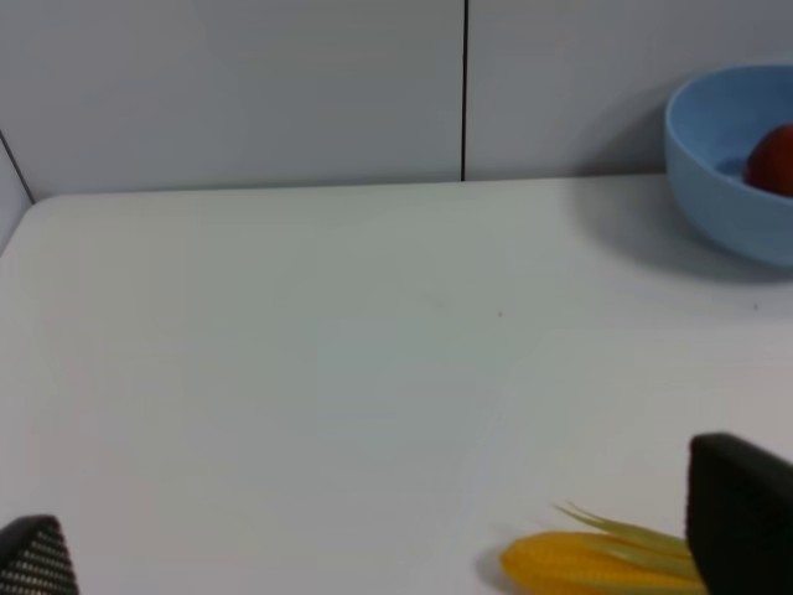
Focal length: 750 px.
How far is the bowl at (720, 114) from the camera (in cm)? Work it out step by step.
Actual size: about 15.9 cm
Opposite edges: (729, 68), (729, 249)
Size in the image = 249 - 68 = 181 px
Depth = focal length * actual size / size in the image = 750 * 15.9 / 181 = 65.9 cm
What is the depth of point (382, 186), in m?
0.736
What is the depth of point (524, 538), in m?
0.433
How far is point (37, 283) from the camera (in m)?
0.636
